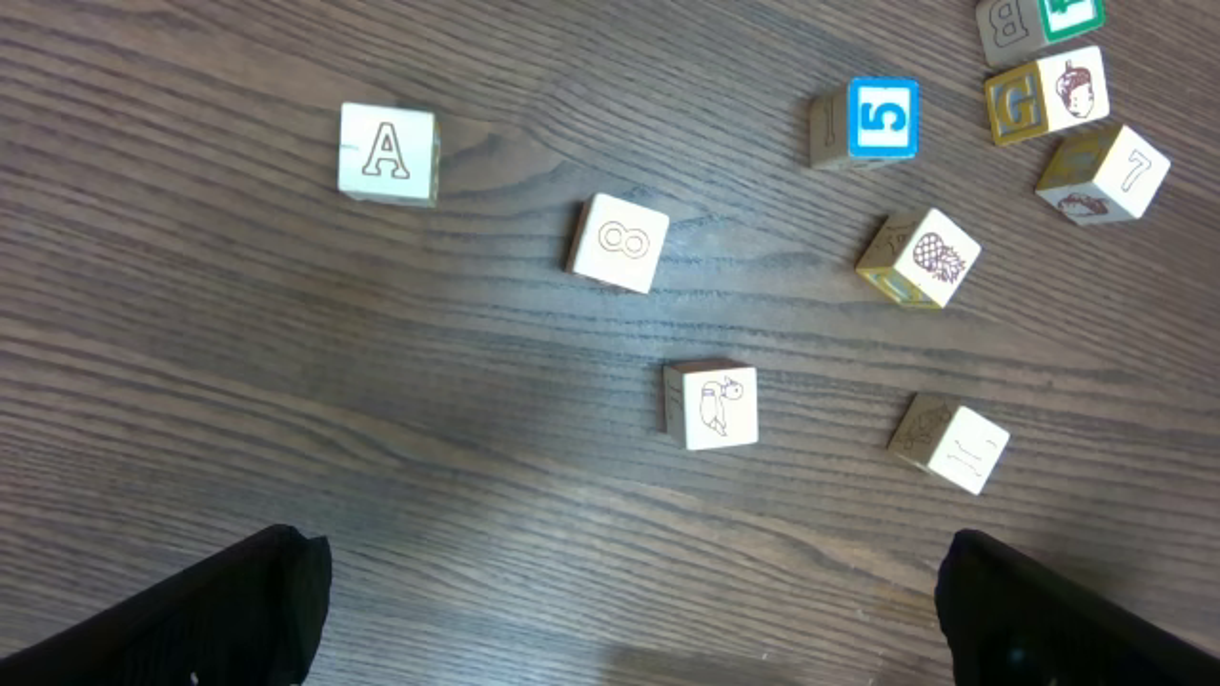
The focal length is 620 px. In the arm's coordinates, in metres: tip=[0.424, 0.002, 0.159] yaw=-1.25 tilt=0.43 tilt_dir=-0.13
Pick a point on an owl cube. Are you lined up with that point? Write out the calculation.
Owl cube: at (921, 256)
Spot straight below the gripper: (532, 397)
Offset right in the picture ~ 0.155 m
Offset up in the picture ~ 0.060 m
Picture right, in the arm's axes = (cos(yaw), sin(yaw)) = (cos(-1.25), sin(-1.25)) = (0.315, -0.949)
Picture up, in the arm's axes = (-sin(yaw), cos(yaw)) = (0.949, 0.315)
Move = offset right * picture right + offset up * picture up = 0.155 * (0.315, -0.949) + 0.060 * (0.949, 0.315) = (0.106, -0.128) m
Goal = tip + move = (0.424, 0.002) + (0.106, -0.128) = (0.530, -0.126) m
Length of the move = sqrt(0.106**2 + (-0.128)**2) = 0.166 m
Lined up (within 0.02 m)? 0.166 >= 0.02, so no
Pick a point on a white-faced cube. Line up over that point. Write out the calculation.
White-faced cube: at (387, 136)
Spot straight below the gripper: (532, 397)
Offset right in the picture ~ -0.051 m
Offset up in the picture ~ 0.095 m
Picture right, in the arm's axes = (cos(yaw), sin(yaw)) = (cos(-1.25), sin(-1.25)) = (0.315, -0.949)
Picture up, in the arm's axes = (-sin(yaw), cos(yaw)) = (0.949, 0.315)
Move = offset right * picture right + offset up * picture up = -0.051 * (0.315, -0.949) + 0.095 * (0.949, 0.315) = (0.074, 0.078) m
Goal = tip + move = (0.424, 0.002) + (0.074, 0.078) = (0.498, 0.080) m
Length of the move = sqrt(0.074**2 + 0.078**2) = 0.108 m
Lined up already (within 0.02 m)? 0.108 >= 0.02, so no
